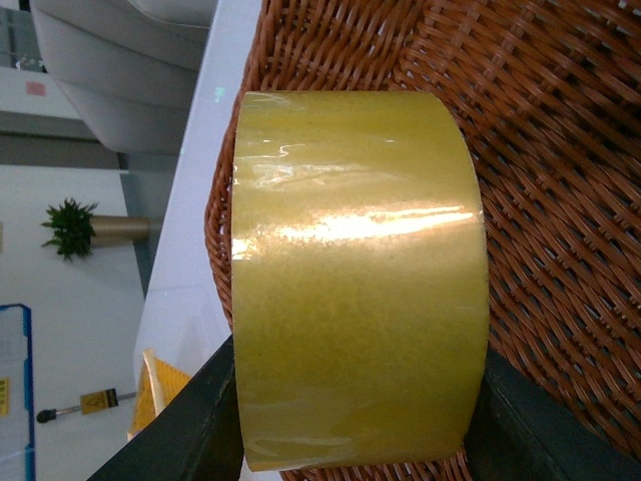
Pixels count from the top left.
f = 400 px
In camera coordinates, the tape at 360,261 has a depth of 7.3 centimetres.
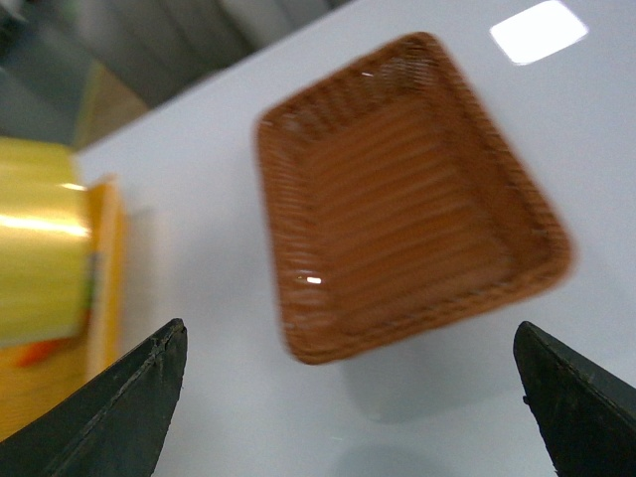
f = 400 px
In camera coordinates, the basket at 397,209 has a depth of 42.1 centimetres.
